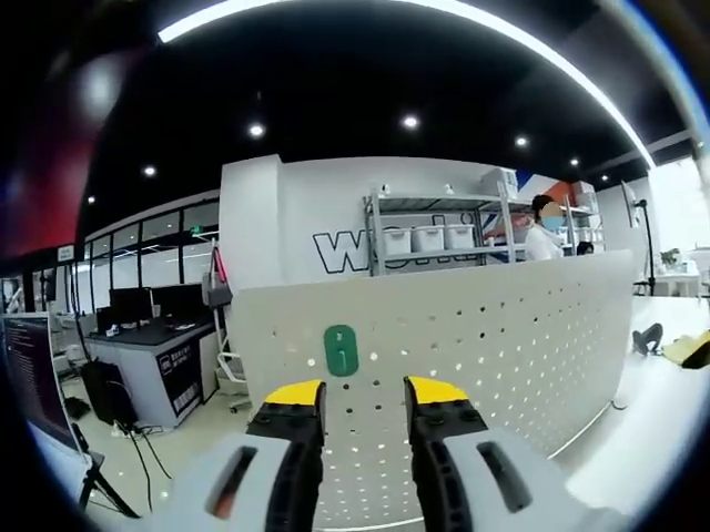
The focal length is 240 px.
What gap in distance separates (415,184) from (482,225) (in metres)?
1.038

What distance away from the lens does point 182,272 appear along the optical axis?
9.272 feet

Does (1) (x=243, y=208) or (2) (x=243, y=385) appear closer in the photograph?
(2) (x=243, y=385)

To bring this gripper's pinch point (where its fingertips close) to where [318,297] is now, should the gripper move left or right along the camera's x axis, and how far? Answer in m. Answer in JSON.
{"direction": "left", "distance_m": 0.031}

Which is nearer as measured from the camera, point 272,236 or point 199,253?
point 272,236

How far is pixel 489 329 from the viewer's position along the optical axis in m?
0.194

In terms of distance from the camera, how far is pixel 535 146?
2678 millimetres

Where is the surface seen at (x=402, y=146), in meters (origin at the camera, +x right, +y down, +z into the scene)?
(0.535, -1.643, 2.756)

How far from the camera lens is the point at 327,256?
102.89 inches

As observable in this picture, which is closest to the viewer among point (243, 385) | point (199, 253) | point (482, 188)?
point (243, 385)

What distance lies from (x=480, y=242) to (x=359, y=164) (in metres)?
1.835

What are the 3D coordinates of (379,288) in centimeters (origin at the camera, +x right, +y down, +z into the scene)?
(1.4, 1.4, 18.4)

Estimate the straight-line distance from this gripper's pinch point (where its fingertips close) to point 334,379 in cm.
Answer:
7.2

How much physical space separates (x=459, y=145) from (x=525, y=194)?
1.354 m

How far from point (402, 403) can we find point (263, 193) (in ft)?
8.404

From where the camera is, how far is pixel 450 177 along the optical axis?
2812 mm

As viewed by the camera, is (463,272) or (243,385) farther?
(243,385)

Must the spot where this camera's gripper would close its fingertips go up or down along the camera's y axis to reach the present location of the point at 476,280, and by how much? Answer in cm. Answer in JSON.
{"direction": "up", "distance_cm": 4.2}

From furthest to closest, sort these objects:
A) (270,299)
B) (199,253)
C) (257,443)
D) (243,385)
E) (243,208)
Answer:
(199,253), (243,208), (243,385), (270,299), (257,443)

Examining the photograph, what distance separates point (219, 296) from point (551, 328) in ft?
7.971

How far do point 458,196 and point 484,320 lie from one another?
2346 mm

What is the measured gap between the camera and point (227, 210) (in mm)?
2242

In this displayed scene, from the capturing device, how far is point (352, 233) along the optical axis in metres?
2.649

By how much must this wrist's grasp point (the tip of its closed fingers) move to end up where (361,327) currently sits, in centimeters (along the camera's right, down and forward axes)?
(0.2, -0.6, 5.8)

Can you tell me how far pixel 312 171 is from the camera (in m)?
2.622

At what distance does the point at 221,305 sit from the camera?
6.585 ft

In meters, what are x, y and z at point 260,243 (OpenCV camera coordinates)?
(-1.059, -0.293, 2.279)
